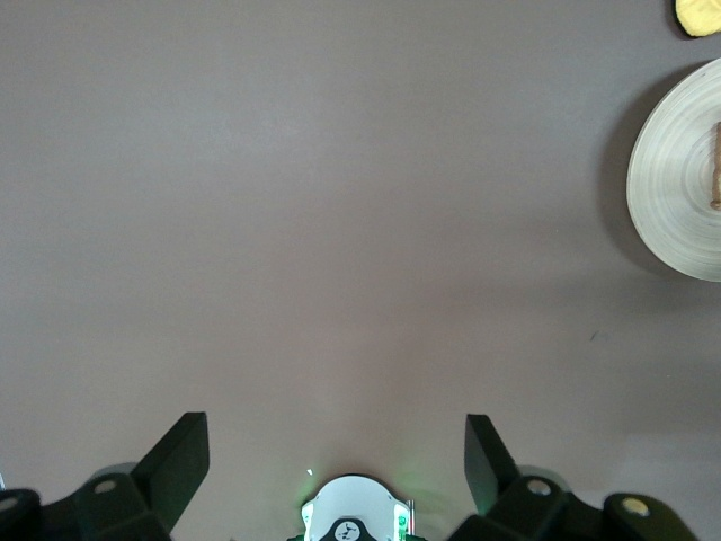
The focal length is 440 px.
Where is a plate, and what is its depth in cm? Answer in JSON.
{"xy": [669, 191], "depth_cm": 58.9}
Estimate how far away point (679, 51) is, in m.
0.573
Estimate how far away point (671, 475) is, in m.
0.717
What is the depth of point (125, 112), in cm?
62.6
